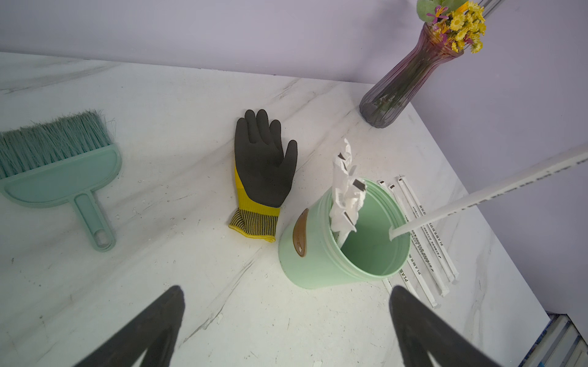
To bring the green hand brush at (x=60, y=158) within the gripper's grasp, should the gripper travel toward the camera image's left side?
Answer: yes
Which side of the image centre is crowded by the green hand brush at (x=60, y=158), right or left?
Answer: left
